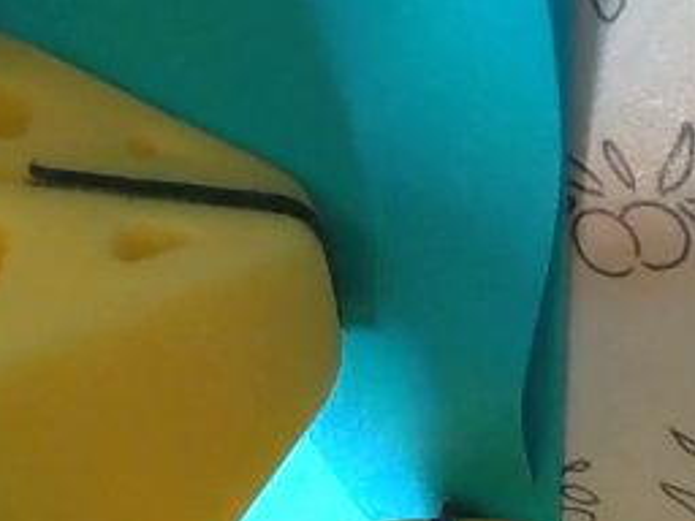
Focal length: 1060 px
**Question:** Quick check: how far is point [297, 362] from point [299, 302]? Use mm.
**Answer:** 5 millimetres

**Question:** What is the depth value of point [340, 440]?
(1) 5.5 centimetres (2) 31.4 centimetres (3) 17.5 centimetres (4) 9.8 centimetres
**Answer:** (4) 9.8 centimetres

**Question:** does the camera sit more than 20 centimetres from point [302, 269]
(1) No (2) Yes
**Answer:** (1) No

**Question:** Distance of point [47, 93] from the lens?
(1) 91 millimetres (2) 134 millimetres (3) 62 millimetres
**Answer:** (1) 91 millimetres

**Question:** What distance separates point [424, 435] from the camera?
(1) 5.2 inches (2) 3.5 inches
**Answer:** (2) 3.5 inches

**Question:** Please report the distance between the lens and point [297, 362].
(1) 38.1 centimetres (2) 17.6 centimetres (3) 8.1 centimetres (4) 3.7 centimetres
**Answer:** (3) 8.1 centimetres

